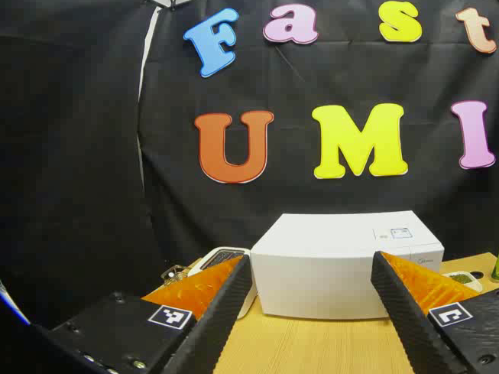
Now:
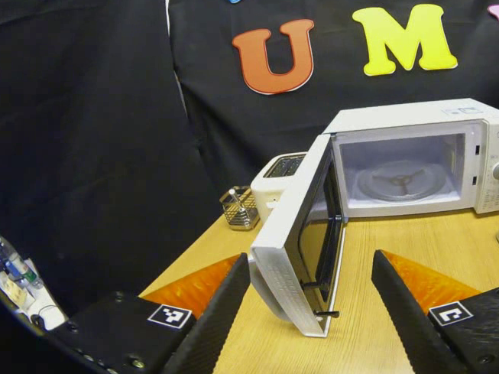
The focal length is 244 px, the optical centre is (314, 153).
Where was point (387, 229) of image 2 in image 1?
[308, 329]
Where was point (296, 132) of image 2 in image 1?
[241, 223]
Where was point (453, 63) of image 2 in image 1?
[403, 170]
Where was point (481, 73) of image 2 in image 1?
[431, 178]
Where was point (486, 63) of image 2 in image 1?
[438, 167]
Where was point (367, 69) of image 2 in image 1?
[318, 172]
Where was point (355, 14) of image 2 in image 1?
[315, 112]
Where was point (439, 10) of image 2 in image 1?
[400, 110]
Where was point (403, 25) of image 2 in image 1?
[359, 127]
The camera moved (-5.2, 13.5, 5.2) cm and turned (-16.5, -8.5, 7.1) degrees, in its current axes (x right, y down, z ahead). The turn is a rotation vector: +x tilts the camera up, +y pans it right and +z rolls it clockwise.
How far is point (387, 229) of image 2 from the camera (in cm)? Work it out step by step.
In image 1: (308, 329)
Lens distortion: too large to triangulate
Depth by eye ≈ 48.7 cm
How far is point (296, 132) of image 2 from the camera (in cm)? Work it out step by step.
In image 1: (241, 223)
Lens distortion: too large to triangulate
Depth by eye ≈ 85.5 cm
